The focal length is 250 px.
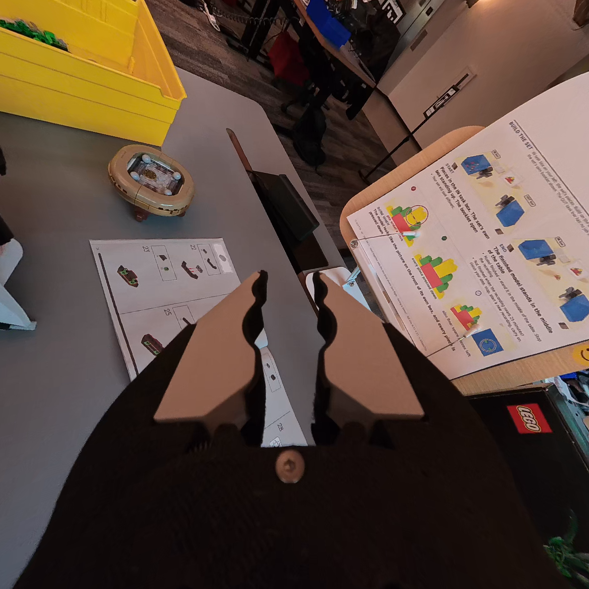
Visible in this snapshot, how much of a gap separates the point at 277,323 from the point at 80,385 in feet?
0.821

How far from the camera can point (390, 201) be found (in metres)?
0.379

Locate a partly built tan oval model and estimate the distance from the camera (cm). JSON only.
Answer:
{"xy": [151, 181], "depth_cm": 32.8}

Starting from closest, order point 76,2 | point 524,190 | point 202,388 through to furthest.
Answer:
point 202,388
point 524,190
point 76,2

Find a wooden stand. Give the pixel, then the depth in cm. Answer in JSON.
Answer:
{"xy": [411, 163], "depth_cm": 36.7}

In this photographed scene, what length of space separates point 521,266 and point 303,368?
0.325 meters

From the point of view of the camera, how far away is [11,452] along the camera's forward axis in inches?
7.74

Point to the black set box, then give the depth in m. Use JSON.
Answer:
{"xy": [525, 446], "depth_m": 0.237}

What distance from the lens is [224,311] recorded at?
101mm

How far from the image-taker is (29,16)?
35.5 centimetres

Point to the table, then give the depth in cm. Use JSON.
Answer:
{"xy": [63, 350], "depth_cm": 24.0}

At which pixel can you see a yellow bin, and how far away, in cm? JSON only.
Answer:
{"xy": [95, 79], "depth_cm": 29.8}

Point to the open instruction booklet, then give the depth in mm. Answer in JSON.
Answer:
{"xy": [165, 280], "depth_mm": 329}

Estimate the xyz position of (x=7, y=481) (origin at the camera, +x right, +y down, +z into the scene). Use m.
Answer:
(-0.221, 0.144, 0.190)

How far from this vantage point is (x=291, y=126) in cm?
243.8

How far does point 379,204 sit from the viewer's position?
1.263 feet

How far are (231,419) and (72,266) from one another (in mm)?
315

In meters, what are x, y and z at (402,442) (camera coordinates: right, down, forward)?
(0.025, 0.035, 0.058)

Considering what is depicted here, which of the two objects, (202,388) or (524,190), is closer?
(202,388)

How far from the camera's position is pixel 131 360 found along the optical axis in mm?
265

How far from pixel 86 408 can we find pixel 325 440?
29.2cm

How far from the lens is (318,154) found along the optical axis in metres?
2.262

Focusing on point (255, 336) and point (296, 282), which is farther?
point (296, 282)
